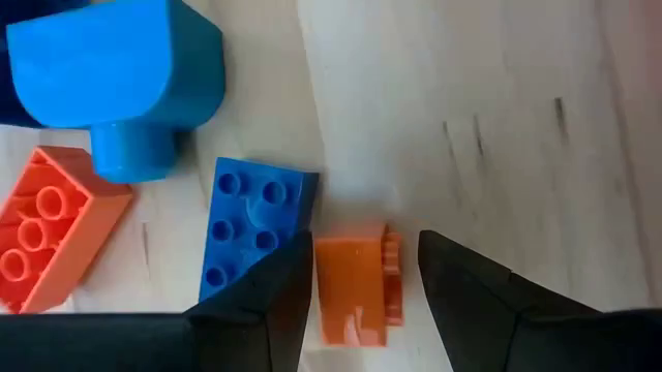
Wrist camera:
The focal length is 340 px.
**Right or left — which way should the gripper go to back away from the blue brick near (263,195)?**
Right.

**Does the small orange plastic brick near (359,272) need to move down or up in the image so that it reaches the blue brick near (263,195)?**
Up.

